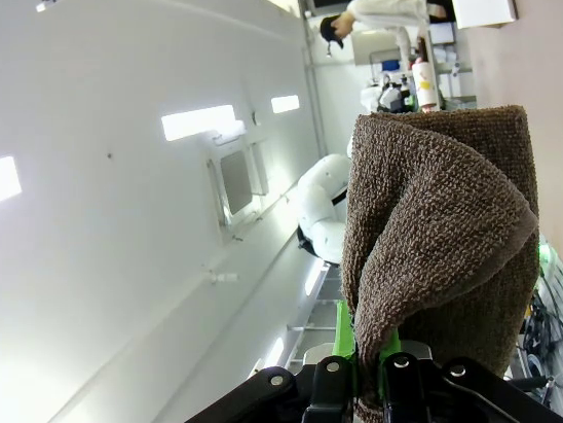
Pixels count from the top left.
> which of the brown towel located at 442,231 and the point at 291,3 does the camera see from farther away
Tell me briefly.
The point at 291,3 is farther.
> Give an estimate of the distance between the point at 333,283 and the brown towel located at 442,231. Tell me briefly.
Approximately 5.3 m.
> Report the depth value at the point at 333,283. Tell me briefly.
Approximately 5.3 m.
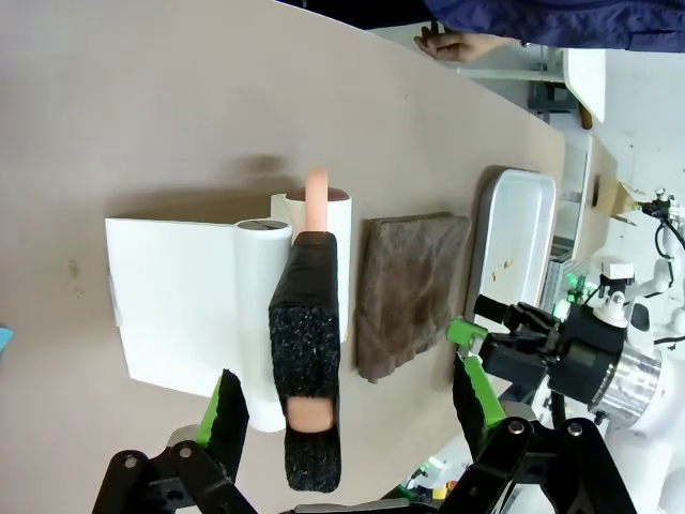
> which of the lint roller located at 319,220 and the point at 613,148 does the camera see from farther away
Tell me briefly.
The point at 613,148 is farther.
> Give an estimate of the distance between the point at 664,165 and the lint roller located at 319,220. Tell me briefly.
Approximately 4.0 m.
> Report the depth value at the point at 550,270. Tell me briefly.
Approximately 1.8 m.
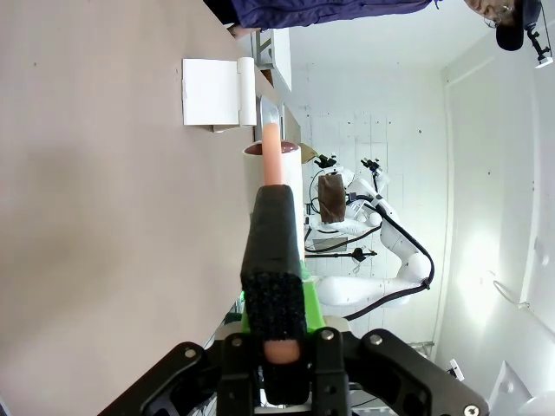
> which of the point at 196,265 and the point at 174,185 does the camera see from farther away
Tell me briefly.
The point at 196,265 is farther.
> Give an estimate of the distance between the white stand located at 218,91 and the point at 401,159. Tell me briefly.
Approximately 4.1 m.
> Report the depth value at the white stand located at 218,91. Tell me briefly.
Approximately 0.4 m.
